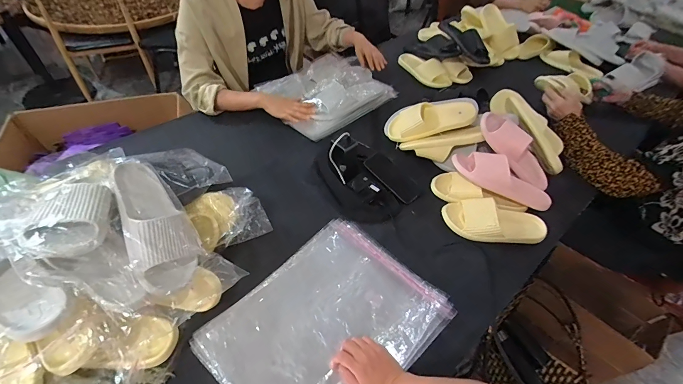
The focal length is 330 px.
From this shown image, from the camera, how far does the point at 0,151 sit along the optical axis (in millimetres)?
1684

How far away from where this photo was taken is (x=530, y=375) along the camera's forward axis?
3.559 ft

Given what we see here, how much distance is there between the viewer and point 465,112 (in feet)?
3.041

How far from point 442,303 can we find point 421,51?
1066mm

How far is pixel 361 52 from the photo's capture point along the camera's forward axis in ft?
3.959

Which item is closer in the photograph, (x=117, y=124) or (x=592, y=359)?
(x=592, y=359)

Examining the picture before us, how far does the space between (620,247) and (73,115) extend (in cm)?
267.3

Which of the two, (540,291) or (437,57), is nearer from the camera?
(540,291)

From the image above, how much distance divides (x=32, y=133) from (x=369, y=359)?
2175mm

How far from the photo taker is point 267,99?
1046 millimetres

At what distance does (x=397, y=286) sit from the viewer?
0.678 m

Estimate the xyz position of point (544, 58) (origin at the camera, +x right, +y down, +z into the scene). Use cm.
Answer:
(99.8, -65.3, 159.7)

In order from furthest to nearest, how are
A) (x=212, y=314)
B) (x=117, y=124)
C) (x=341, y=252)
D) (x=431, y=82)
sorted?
(x=117, y=124) → (x=431, y=82) → (x=341, y=252) → (x=212, y=314)

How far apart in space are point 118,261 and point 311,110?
2.251 ft

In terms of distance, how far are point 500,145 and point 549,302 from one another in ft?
2.240

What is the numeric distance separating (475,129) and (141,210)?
2.759 feet

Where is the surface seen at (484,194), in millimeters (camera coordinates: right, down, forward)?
(373, 7, 849)

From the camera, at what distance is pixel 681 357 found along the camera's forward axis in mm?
1662

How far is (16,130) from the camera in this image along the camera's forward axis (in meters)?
1.728

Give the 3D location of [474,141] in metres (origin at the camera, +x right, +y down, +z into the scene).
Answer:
(0.371, -0.139, 0.906)

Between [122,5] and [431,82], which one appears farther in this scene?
[122,5]

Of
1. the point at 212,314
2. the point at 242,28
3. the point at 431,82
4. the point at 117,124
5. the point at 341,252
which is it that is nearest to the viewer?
the point at 212,314

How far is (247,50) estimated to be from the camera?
3.774 ft
